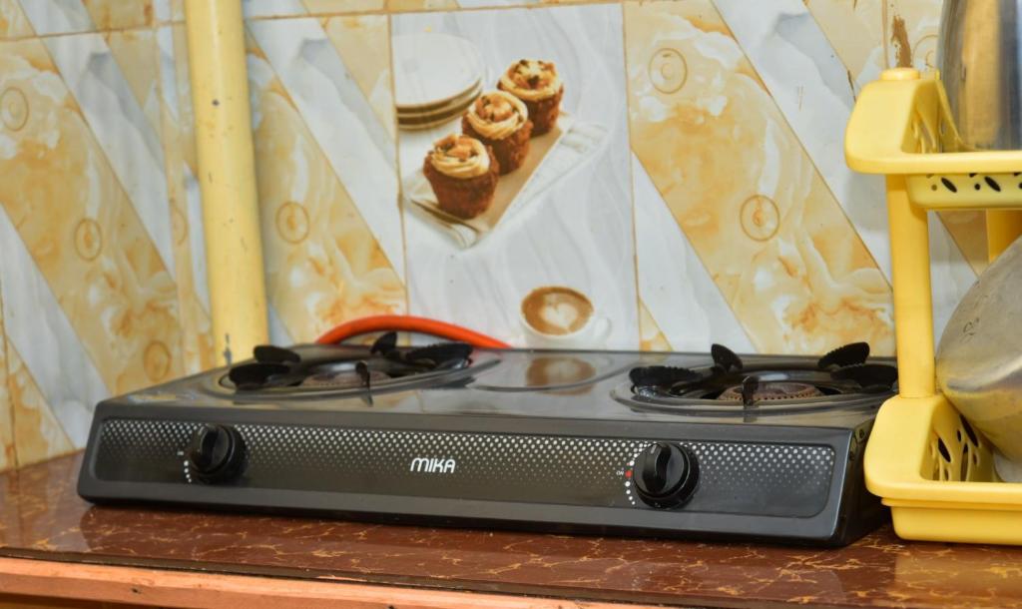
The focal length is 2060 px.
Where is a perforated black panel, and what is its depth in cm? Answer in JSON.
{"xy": [478, 465], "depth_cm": 179.1}
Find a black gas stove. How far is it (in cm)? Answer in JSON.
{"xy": [508, 438], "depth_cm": 178.5}
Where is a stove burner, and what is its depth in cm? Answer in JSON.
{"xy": [764, 383], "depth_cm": 190.7}
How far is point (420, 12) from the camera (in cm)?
222.1
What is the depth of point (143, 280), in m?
2.36
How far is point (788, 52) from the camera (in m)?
2.06
